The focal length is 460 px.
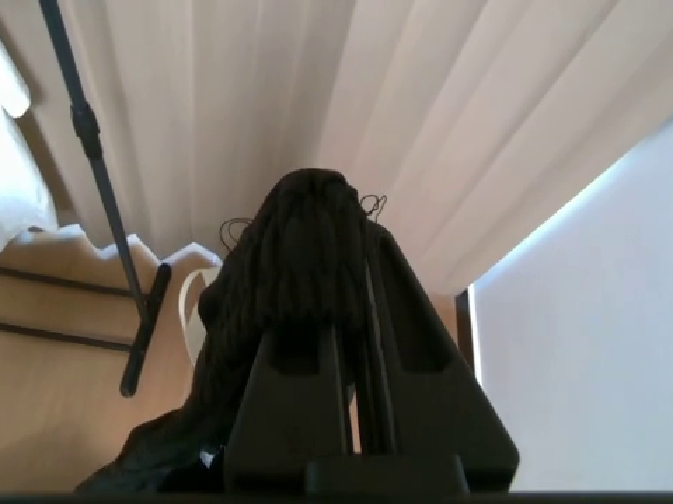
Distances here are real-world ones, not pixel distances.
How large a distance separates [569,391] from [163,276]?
43.84 inches

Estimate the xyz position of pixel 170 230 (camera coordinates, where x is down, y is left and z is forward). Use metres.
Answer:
(-0.064, 0.485, 1.309)

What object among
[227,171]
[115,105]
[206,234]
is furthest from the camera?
[206,234]

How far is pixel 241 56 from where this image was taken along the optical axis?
2.684 feet

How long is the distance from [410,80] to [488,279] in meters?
0.798

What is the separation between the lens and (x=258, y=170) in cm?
108.2

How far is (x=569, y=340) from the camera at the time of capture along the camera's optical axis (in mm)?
1048

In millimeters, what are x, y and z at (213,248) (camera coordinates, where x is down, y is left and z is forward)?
(-12, 389, 1427)

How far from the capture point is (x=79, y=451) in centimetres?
110.6

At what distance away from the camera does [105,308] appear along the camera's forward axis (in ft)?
4.276

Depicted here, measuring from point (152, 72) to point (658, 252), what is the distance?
994mm

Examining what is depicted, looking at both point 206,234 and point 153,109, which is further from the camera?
point 206,234

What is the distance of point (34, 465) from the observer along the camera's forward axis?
106.8 centimetres

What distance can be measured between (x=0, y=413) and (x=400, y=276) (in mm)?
1380

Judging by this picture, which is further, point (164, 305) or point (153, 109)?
point (164, 305)

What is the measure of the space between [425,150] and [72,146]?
793mm

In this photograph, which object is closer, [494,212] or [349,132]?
[349,132]

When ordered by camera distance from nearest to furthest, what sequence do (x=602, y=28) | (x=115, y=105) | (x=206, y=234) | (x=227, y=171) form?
1. (x=602, y=28)
2. (x=115, y=105)
3. (x=227, y=171)
4. (x=206, y=234)

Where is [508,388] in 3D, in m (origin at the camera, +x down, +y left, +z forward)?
(0.358, -0.447, 1.237)

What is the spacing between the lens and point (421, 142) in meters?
0.967

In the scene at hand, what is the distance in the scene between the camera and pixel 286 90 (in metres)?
0.878

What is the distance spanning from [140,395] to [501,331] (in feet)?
3.315

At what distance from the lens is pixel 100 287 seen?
4.327 feet
